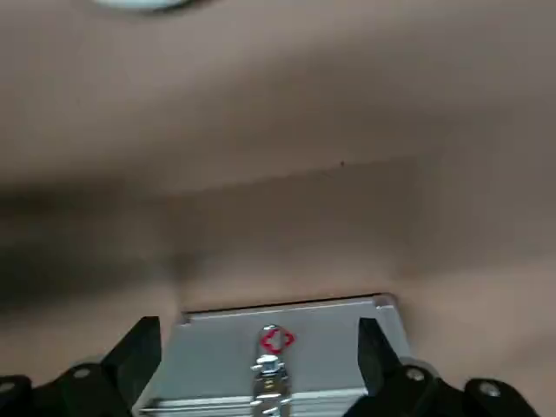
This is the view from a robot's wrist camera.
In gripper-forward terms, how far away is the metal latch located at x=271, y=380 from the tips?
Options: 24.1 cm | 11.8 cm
11.8 cm
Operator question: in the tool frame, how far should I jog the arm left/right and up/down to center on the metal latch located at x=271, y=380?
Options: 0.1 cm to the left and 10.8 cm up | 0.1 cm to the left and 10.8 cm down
0.1 cm to the left and 10.8 cm down
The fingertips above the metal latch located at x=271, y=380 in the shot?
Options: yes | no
yes
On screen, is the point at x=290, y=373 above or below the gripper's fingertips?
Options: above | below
below
